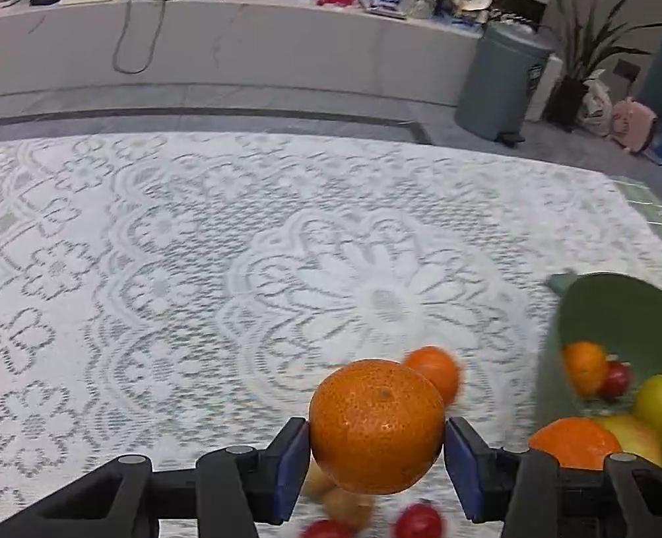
the depth at the spot at pixel x=37, y=468? Give it in cm. 23.8 cm.
Compared with the spot at pixel x=566, y=261, is the spot at pixel x=533, y=72 closer to the camera? (Y/N) N.
The spot at pixel x=517, y=270 or the spot at pixel x=507, y=123: which one is farther away from the camera? The spot at pixel x=507, y=123.
Estimate the camera's range to the spot at pixel x=76, y=327. Give it in cm. 31.7 cm.
